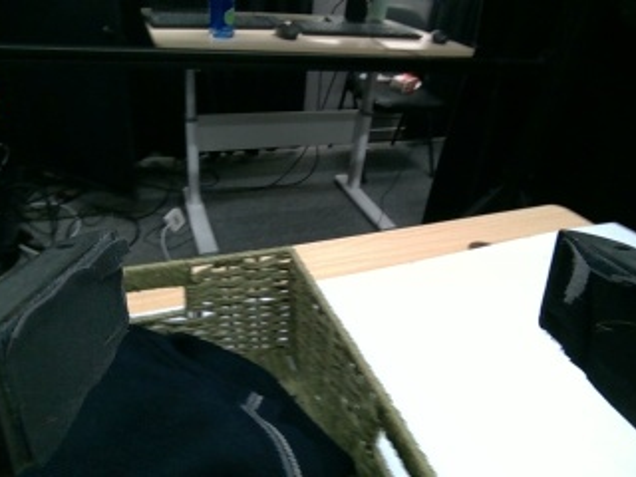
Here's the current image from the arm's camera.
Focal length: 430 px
[request] Less than 80 cm between the lens and the basket at (x=281, y=299)? True or false?
[reply] true
[request] Distance of the dark cloth at (x=211, y=418) from the lens?
[reply] about 22.7 cm
[request] Depth estimate for the spot at pixel (x=293, y=237), please.
[reply] about 169.0 cm
[request] Judge whether the spot at pixel (x=444, y=309) lies more than 30 cm away from the camera. True or false?
[reply] true
